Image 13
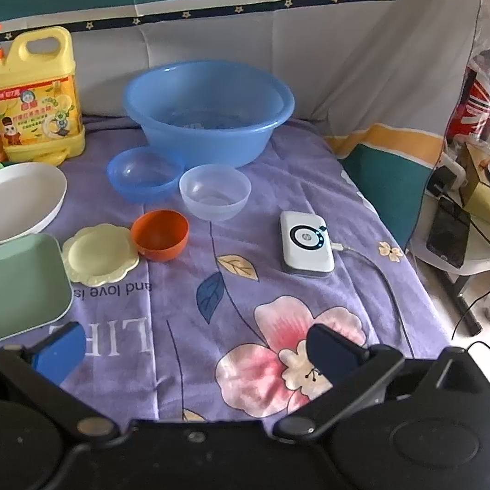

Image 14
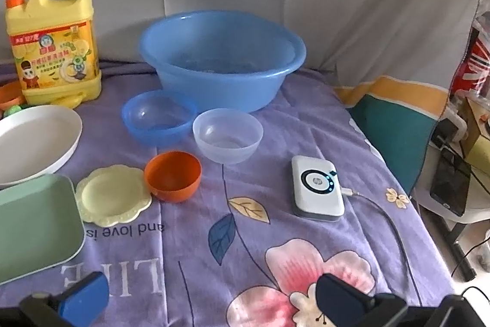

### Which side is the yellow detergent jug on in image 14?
left

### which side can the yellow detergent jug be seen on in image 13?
left

